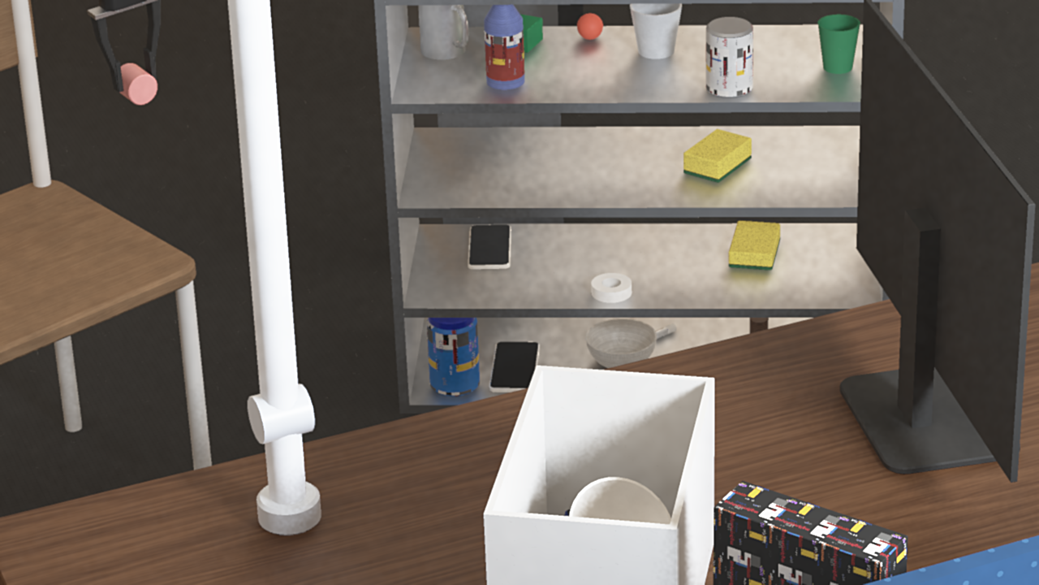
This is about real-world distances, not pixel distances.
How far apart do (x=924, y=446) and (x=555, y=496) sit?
46.8 centimetres

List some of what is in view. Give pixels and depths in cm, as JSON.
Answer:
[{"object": "cylinder", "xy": [137, 84], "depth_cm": 348.2}]

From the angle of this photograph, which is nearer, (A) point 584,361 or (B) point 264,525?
(B) point 264,525

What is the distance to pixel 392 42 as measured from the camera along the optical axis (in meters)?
4.49

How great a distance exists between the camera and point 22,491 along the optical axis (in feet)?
15.04

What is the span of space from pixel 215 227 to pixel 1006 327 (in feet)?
8.23

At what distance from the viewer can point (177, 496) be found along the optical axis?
3.36 meters

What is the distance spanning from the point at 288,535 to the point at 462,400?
58.37 inches

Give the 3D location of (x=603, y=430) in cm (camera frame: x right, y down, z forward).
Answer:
(9.5, 15.5, 318.8)

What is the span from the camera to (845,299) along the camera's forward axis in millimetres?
4635

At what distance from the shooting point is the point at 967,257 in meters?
3.22

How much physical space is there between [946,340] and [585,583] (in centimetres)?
63.7

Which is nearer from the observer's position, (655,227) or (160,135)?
(655,227)

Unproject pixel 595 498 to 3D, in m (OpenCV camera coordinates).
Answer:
(0.083, 0.225, 3.097)

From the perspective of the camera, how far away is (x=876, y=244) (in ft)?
11.69

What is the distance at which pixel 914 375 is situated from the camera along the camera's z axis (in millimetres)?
3387

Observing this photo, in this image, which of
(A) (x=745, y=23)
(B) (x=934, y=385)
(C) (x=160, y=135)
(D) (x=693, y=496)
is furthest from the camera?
(C) (x=160, y=135)

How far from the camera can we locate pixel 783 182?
4600 millimetres
